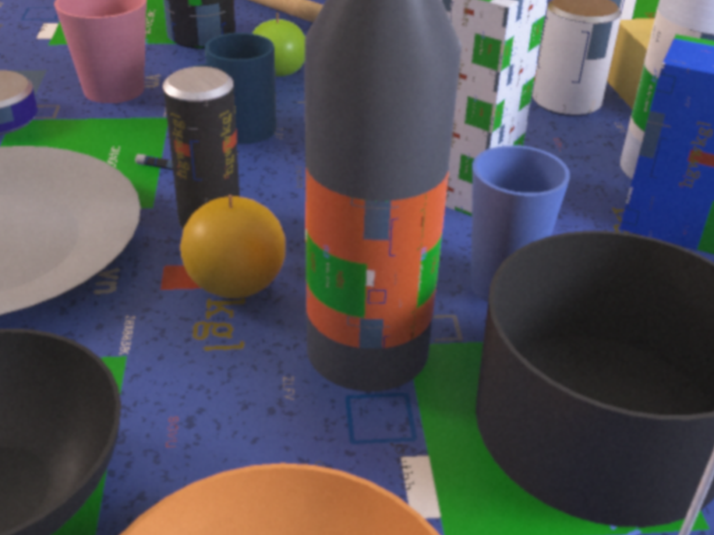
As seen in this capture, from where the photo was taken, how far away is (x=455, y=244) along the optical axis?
28.69 inches

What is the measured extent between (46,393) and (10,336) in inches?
1.67

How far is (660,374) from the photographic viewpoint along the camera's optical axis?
23.89 inches

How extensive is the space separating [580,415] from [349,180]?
7.13 inches

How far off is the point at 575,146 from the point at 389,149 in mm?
443

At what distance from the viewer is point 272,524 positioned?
48.5cm

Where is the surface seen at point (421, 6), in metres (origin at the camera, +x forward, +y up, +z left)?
(0.448, 0.136, -0.034)

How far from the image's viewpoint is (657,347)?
616 millimetres

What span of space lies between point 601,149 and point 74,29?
0.537 m

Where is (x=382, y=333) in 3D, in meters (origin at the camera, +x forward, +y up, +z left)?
(0.559, -0.043, -0.017)

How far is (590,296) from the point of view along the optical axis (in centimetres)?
61.3

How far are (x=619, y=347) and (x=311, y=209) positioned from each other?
256mm

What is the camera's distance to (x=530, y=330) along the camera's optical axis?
0.620 metres

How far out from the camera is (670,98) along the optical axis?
670mm

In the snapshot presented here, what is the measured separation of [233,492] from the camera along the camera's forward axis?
48.3 centimetres

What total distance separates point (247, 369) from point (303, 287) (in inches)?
3.86

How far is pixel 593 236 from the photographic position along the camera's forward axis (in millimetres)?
583

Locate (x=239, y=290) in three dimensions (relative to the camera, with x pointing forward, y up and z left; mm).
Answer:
(635, -17, 86)
